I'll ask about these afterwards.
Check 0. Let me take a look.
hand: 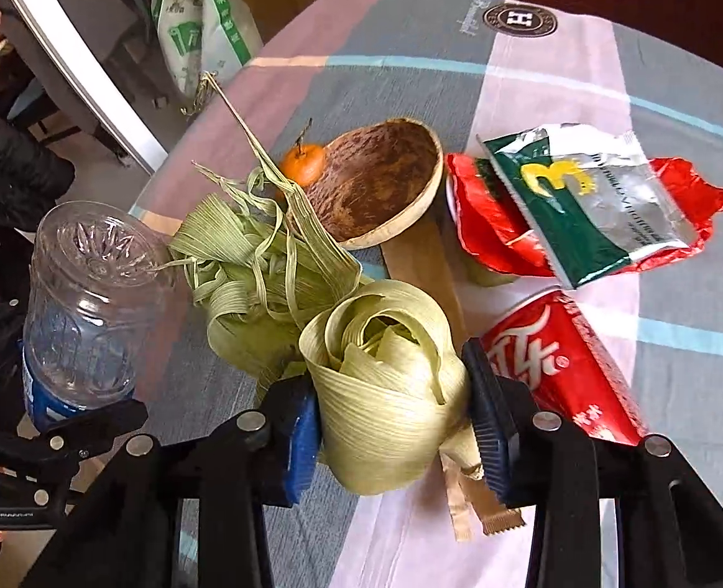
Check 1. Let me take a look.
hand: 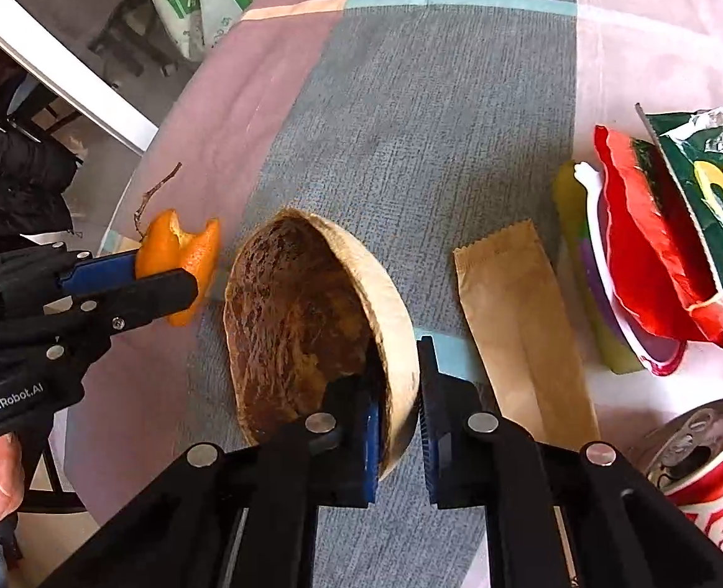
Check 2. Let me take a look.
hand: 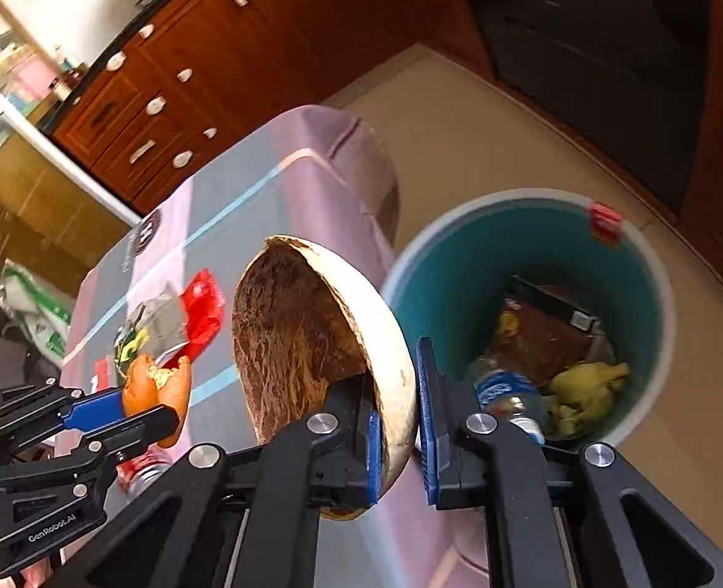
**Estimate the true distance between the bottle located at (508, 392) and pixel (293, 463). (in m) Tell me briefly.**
approx 0.263 meters

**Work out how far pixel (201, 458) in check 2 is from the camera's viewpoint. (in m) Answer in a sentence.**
I'd say 0.071 meters.

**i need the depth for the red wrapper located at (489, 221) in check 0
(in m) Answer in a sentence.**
The red wrapper located at (489, 221) in check 0 sits about 0.176 meters away.

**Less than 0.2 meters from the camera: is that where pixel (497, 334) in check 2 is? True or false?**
false

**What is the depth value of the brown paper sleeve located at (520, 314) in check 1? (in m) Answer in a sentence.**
I'd say 0.136 meters.

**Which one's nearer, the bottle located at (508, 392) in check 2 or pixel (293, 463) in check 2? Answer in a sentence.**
Pixel (293, 463) in check 2 is in front.

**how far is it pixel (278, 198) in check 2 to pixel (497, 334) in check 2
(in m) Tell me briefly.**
0.272 meters

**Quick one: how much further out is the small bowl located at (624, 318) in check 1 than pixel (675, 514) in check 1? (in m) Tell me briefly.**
Looks like 0.045 meters.

